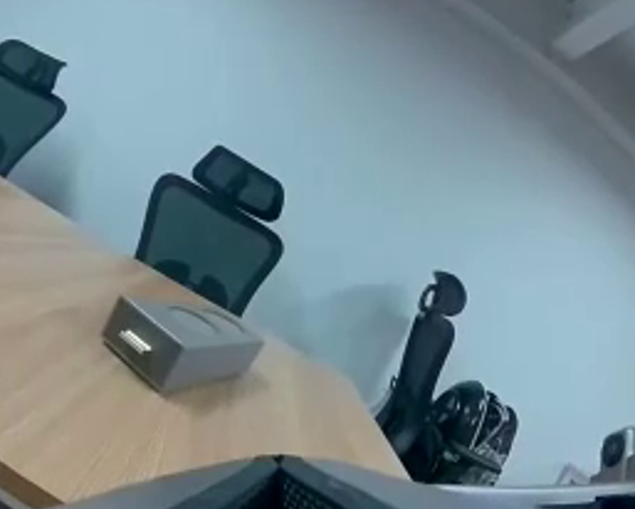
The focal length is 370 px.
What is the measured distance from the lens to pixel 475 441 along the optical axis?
1.334 m

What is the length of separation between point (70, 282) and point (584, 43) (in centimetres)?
244.1

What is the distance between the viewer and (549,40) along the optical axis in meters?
1.794

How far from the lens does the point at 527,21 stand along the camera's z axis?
5.821 feet

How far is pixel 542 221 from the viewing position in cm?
192.9

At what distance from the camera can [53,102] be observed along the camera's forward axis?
1.199 meters

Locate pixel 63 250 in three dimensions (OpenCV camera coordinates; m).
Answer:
(-0.501, -0.013, 0.637)

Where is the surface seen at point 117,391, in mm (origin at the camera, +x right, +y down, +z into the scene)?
(-203, 140, 332)

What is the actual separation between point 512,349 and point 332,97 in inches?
63.64

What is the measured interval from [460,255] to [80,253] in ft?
5.588

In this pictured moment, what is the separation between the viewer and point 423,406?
1346 millimetres

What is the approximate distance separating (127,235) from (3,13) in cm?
154.7

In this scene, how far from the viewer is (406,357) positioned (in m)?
1.652

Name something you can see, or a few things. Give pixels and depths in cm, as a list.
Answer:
- box (181, 344): 38.3 cm

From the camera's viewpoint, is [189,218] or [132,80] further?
[132,80]

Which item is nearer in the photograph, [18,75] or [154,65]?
[18,75]

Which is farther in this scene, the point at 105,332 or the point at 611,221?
the point at 611,221

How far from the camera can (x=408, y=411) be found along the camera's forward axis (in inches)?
54.38
